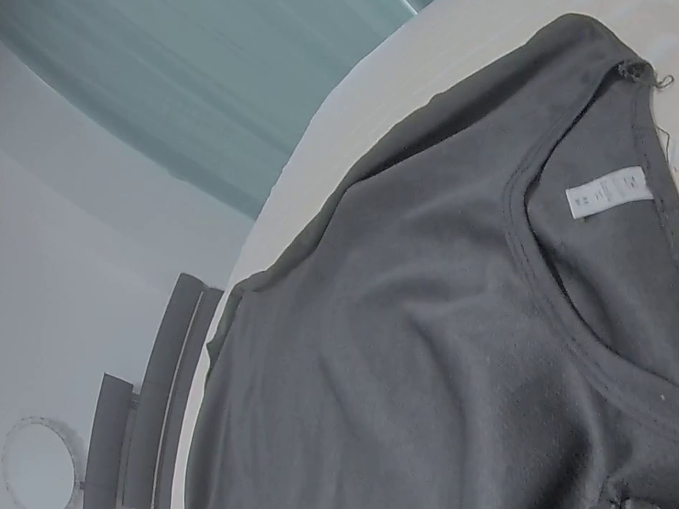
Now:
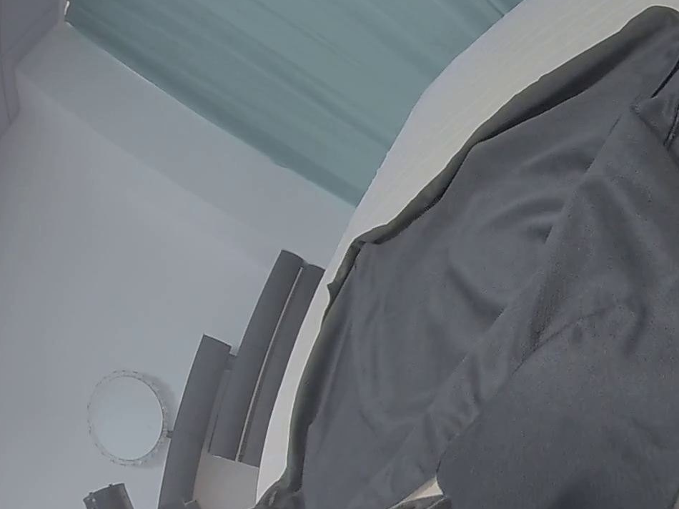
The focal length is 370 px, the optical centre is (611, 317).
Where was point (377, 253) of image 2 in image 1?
[258, 304]
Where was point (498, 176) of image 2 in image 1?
[376, 230]
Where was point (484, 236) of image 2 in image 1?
[359, 316]
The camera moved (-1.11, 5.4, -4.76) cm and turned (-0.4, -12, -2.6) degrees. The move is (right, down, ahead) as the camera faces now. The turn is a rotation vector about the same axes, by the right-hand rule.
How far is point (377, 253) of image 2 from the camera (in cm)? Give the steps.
Same point in image 1: (258, 304)
Lens distortion: too large to triangulate
Depth ≈ 45.0 cm
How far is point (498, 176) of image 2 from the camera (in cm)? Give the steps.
Same point in image 1: (376, 230)
Lens distortion: too large to triangulate
Depth ≈ 30.3 cm
